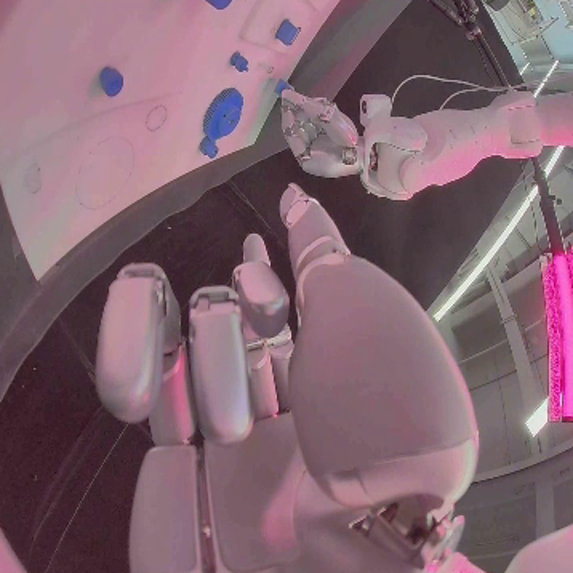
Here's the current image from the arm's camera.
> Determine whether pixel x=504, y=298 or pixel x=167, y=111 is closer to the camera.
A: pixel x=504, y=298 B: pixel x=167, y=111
B
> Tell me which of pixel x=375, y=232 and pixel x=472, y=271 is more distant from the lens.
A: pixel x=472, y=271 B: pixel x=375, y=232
A
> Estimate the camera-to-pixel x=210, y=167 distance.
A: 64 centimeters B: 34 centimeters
B
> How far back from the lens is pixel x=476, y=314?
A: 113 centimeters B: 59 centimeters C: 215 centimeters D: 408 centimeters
C
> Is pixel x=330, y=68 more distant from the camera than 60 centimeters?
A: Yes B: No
B
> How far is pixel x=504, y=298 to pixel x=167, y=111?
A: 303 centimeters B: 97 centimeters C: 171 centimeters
A
